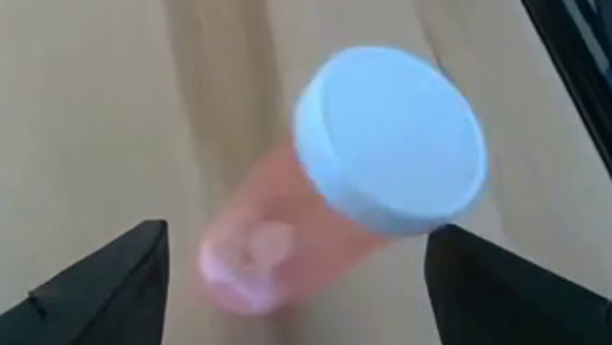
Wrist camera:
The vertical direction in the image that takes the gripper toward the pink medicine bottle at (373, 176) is up.
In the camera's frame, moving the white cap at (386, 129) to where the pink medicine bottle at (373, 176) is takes 0.2 cm left, 0.6 cm down and 0.3 cm back.
